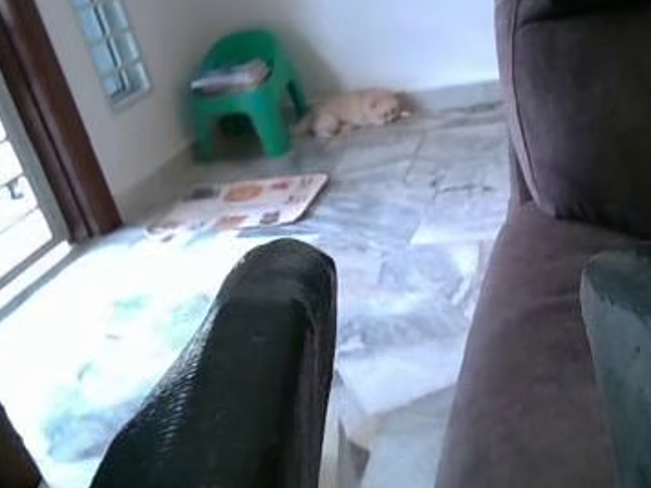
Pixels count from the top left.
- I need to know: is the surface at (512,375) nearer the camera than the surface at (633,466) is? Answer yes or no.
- no
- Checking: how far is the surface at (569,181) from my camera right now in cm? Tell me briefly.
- About 63.3 cm.
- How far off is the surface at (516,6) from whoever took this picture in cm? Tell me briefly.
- Somewhere near 65.5 cm.
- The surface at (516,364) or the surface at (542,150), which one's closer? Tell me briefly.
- Pretty sure it's the surface at (516,364).
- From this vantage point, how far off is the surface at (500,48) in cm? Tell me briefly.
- Maybe 68.9 cm.
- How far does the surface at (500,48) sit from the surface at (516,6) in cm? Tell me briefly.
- Close to 4.6 cm.
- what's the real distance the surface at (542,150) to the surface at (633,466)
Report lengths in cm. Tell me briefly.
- Roughly 60.1 cm.
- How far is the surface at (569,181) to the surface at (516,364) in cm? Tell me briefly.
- Around 21.6 cm, point to point.
